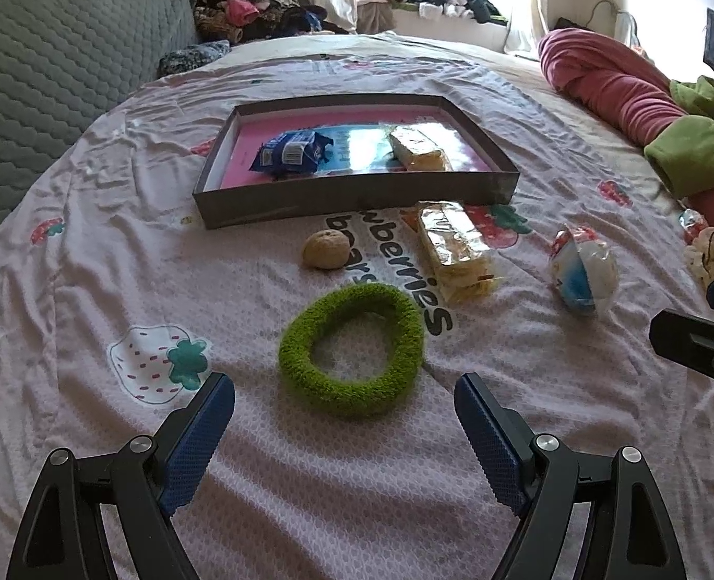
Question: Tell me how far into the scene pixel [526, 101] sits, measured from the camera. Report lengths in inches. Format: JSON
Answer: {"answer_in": 20.4}

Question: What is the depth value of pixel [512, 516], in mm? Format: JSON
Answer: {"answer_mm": 109}

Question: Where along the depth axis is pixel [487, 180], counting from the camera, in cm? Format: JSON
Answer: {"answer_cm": 26.7}

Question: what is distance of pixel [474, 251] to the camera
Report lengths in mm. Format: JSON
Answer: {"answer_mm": 194}

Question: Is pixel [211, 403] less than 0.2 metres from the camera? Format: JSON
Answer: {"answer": true}

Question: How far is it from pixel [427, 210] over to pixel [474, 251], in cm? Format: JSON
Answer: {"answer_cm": 5.8}

